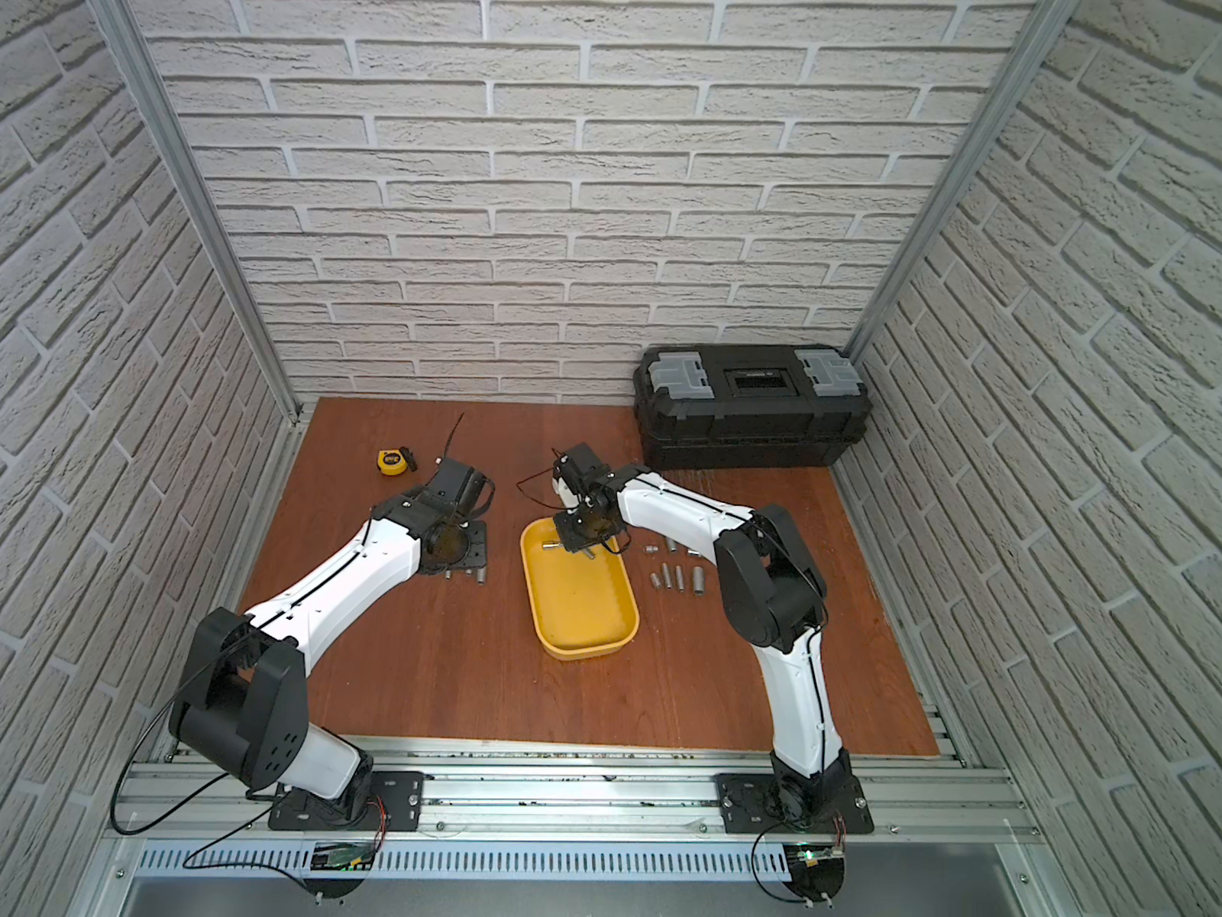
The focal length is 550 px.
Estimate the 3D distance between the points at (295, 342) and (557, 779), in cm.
94.2
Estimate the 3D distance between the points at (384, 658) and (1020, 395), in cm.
99.9
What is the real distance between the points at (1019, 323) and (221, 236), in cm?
122.4
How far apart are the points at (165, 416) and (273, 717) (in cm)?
60.5
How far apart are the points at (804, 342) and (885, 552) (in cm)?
44.1
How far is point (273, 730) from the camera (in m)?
0.430
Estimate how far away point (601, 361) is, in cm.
117.2
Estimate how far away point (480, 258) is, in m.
0.993
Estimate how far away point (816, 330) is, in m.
1.120
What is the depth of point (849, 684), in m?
0.866
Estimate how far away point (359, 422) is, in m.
1.217
